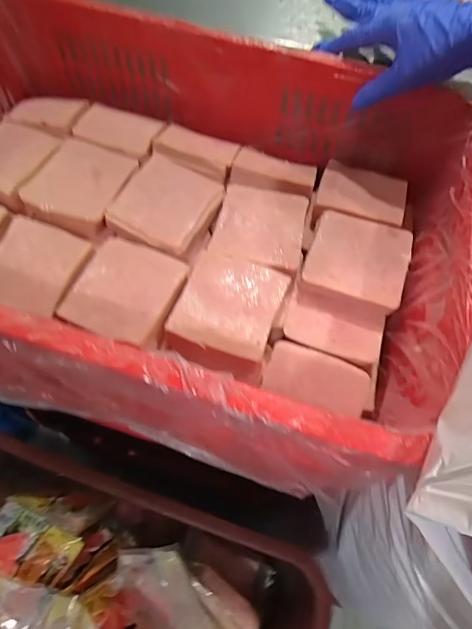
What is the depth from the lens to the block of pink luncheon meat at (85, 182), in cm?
43.1
